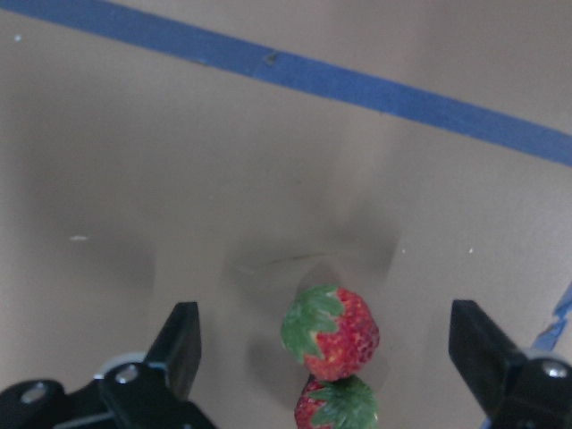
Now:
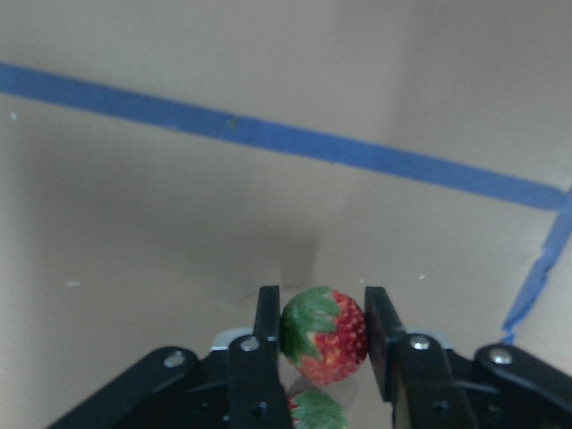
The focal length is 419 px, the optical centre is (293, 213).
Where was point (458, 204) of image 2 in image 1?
[520, 168]
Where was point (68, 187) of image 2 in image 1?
[78, 127]
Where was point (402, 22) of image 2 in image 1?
out of view
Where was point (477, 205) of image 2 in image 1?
[542, 170]
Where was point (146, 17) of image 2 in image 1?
out of view
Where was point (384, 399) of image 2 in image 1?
on the gripper
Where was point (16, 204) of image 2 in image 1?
[19, 144]
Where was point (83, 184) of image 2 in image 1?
[95, 124]
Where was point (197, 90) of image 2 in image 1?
[231, 17]
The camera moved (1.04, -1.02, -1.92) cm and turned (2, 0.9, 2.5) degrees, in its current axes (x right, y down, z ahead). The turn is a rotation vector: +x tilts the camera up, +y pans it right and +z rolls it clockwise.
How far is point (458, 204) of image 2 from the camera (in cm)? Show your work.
Match in image 1: (520, 168)
Lens distortion: small
With the camera's turn undone = (520, 168) rotated by (-2, -0.9, -2.5) degrees = (509, 173)
Shift in x = 509 - 458 = 51 px
Pixels from centre = 509 - 293 = 216 px
Depth = (focal length * move right - pixels from centre * move ahead) / shift = (419 * 1.04 - 216 * (-1.92)) / 51 = (435.76 - (-414.72)) / 51 = 850.48 / 51 = 16.7 cm
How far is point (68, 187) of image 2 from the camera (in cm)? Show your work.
Match in image 1: (78, 127)
Lens distortion: small
With the camera's turn undone = (78, 127) rotated by (-2, -0.9, -2.5) degrees = (68, 151)
Shift in y = 151 - 187 = -36 px
Pixels from centre = 151 - 213 = -62 px
Depth = (focal length * move down - pixels from centre * move ahead) / shift = (419 * (-1.02) - (-62) * (-1.92)) / (-36) = (-427.38 - 119.04) / (-36) = -546.42 / (-36) = 15.2 cm
